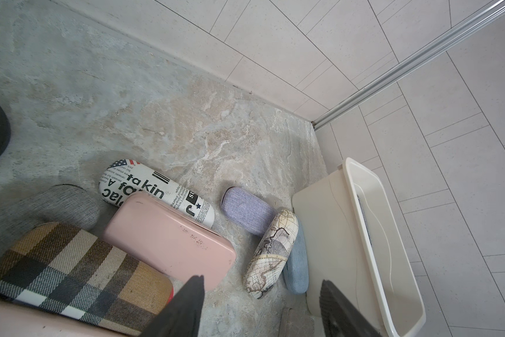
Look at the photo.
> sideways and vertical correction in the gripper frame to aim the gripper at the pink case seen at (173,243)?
Left: 11.4 centimetres, then down: 10.2 centimetres.
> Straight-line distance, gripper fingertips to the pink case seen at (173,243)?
About 19.4 centimetres.
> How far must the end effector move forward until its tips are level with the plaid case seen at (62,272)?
About 5.1 centimetres.
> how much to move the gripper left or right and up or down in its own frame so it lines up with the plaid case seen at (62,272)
Left: 17.4 centimetres, then down: 6.1 centimetres.
